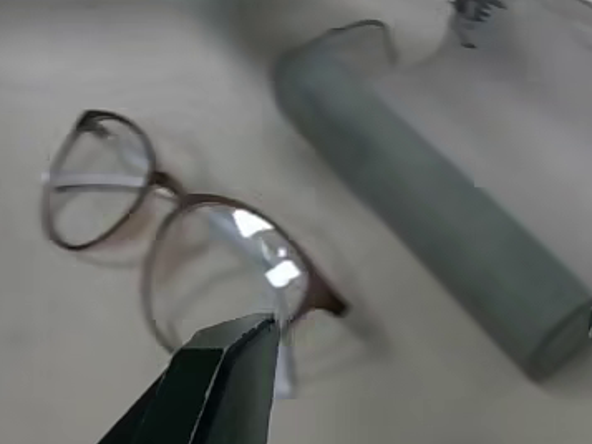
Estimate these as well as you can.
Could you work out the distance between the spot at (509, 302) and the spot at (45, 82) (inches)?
about 8.5 in
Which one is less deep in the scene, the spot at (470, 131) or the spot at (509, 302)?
the spot at (509, 302)
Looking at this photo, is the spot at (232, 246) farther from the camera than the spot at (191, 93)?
no
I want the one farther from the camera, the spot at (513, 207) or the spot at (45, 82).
the spot at (45, 82)
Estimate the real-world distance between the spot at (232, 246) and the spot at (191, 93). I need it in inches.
about 3.5 in
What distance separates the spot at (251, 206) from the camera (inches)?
about 9.0 in
